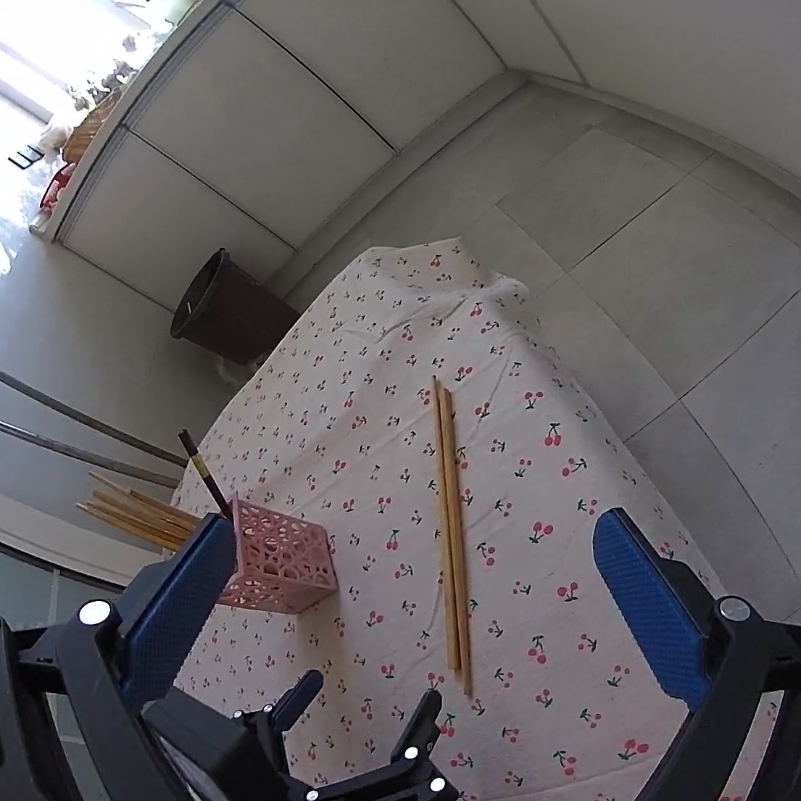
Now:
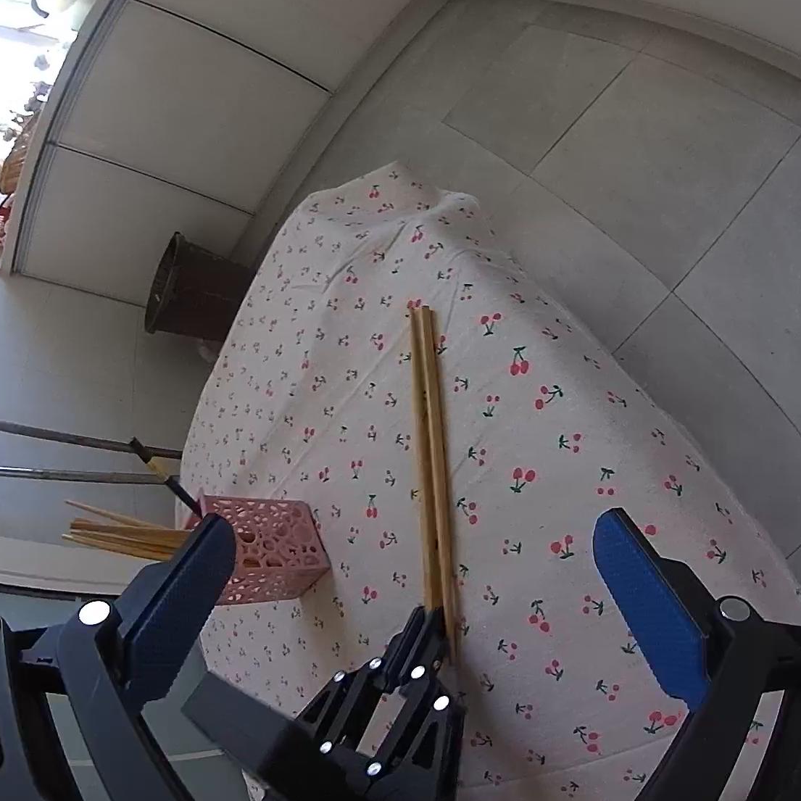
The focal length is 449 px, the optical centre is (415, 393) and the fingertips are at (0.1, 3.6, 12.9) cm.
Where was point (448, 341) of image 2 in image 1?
[492, 407]
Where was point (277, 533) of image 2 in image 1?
[295, 548]
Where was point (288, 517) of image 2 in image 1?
[307, 537]
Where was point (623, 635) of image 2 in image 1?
[610, 670]
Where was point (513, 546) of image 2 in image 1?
[523, 588]
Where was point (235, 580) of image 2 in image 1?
[247, 584]
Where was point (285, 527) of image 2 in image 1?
[303, 545]
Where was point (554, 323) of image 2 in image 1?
[584, 409]
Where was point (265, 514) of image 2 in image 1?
[286, 530]
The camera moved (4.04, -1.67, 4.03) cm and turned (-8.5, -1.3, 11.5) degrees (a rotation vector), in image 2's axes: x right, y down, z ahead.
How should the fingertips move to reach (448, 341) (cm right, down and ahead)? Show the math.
Same point in image 1: (492, 407)
Lens distortion: small
Corrected for the turn = (492, 407) rotated by (8.5, 1.3, -11.5) degrees = (498, 324)
Parallax in x = 498 - 448 = 50 px
Pixels from centre = 498 - 415 = 83 px
Depth = (focal length * move right - pixels from centre * move ahead) / parallax = (449 * 4.04 - 83 * 4.03) / 50 = (1813.96 - 334.49) / 50 = 1479.47 / 50 = 29.6 cm
Right of the camera = (x - centre x) * depth / focal length = (448 - 415) * 29.6 / 449 = 2.2 cm
Down from the camera = (y - centre y) * depth / focal length = (341 - 393) * 29.6 / 449 = -3.4 cm
Offset = (right, down, depth) - fingertips = (2.2, -3.4, 29.6) - (0.1, 3.6, 12.9) = (2.1, -7.0, 16.7) cm
Between the fingers? no
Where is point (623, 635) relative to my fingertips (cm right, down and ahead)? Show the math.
Same point in image 1: (610, 670)
Lens distortion: too large to triangulate
Depth ≈ 17.5 cm
Right of the camera ≈ 9.9 cm
Down from the camera ≈ 11.6 cm
Offset = (right, down, depth) - fingertips = (9.9, 11.6, 17.5) - (0.1, 3.6, 12.9) = (9.8, 8.0, 4.6) cm
Between the fingers? no
